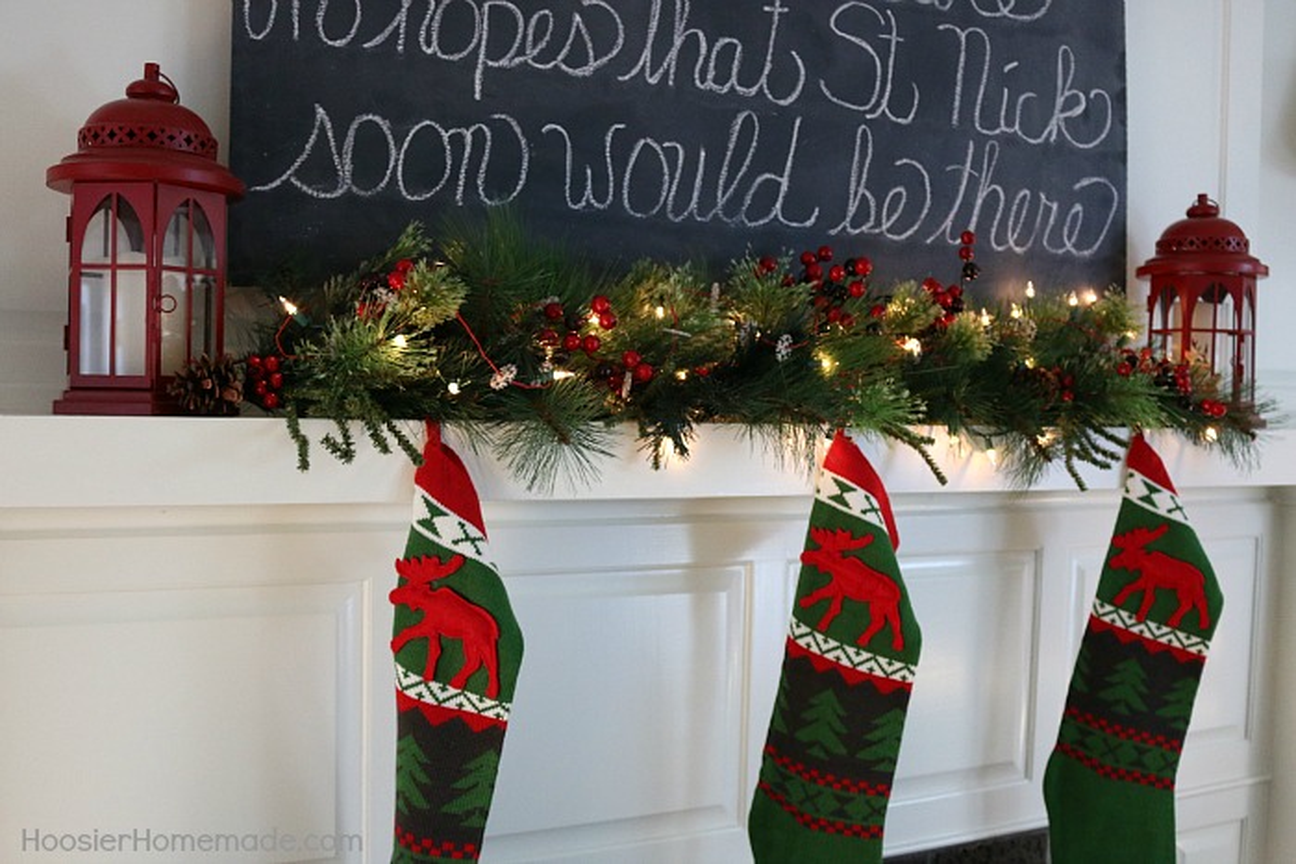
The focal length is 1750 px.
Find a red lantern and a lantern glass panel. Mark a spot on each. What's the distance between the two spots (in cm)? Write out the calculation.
Red lantern: pixel (143, 248), depth ≈ 182.6 cm
Lantern glass panel: pixel (112, 291), depth ≈ 182.1 cm
Offset in the image plane ≈ 5.5 cm
Depth offset = 182.6 - 182.1 = 0.5 cm
Distance = √(offset in the image plane² + depth offset²) = √(5.5² + 0.5²) = 5.5 cm
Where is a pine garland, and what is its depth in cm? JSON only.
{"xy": [711, 359], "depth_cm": 199.1}
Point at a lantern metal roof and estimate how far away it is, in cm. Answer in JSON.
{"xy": [145, 143], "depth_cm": 180.6}
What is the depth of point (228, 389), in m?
1.835
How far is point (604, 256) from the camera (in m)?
2.209
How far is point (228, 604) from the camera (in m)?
2.002
